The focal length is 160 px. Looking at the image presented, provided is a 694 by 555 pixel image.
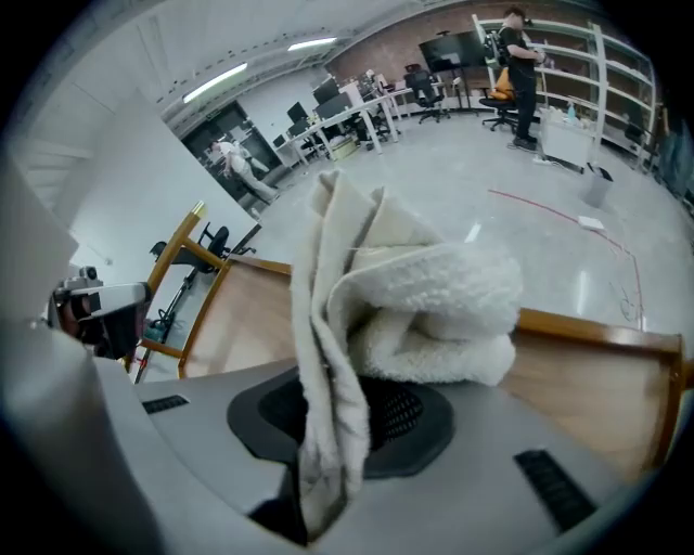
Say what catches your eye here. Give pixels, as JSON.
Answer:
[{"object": "cloth", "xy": [422, 292]}]

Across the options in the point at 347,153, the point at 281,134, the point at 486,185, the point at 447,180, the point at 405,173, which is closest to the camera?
the point at 486,185

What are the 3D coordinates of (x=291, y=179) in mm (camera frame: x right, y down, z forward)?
(-1345, -2297, 3483)

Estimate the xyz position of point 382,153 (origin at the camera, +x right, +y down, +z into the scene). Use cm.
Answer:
(52.1, -180.6, 206.8)

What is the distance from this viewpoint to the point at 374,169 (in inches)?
71.60

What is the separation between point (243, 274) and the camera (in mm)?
269

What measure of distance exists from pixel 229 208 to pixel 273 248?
44.47 inches

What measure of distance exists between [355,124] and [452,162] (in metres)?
1.871

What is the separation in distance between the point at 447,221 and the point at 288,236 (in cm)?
154.8

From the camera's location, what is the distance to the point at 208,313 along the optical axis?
28.0 cm

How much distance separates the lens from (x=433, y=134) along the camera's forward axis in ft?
6.088

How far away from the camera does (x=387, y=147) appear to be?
2133mm

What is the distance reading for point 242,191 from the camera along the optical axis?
3.767m

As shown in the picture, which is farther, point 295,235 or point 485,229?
point 295,235

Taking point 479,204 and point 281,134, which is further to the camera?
point 281,134

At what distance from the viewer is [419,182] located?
1282mm

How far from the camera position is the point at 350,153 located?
8.781 feet

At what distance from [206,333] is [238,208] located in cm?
251.7
